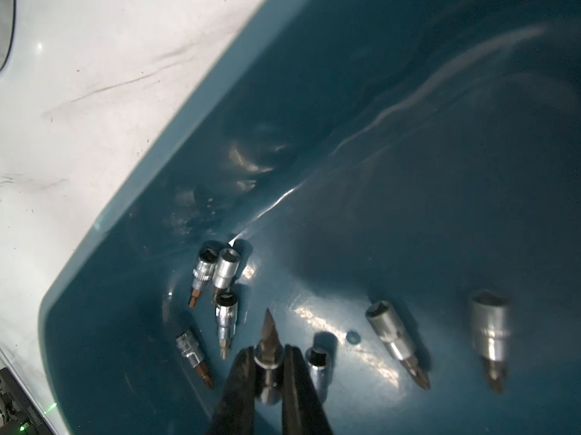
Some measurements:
Operator: In this picture, how far from the camera is the spot at (80,357)? No need to be exact. Write numbers in words.
Robot: twelve centimetres
Operator: In this picture, how far from the camera is the spot at (93,272)? No need to be exact. Write numbers in words.
Robot: nine centimetres
Operator: In this picture, how far from the camera is the spot at (458,333)? No need to be exact. Write numbers in words.
Robot: ten centimetres
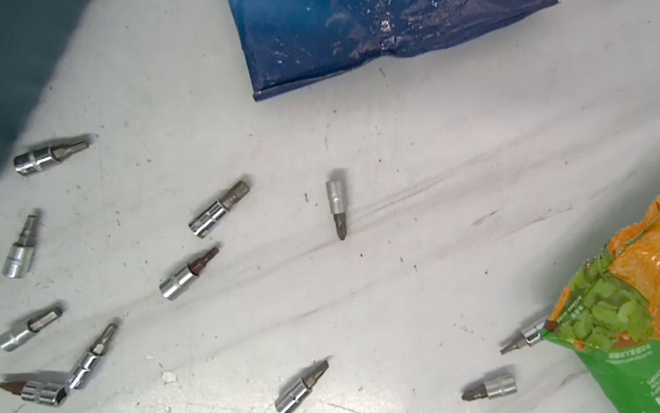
Operator: In this picture, how far from the camera is the spot at (226,271)? No need to be exact. Write numbers in words.
Robot: twenty-six centimetres
Operator: In this picture, how far from the camera is the spot at (185,315)? No need to be exact. Write numbers in words.
Robot: twenty-seven centimetres
Operator: In this picture, how far from the camera is the spot at (446,18)? No need to be exact. Write numbers in words.
Robot: twenty-three centimetres
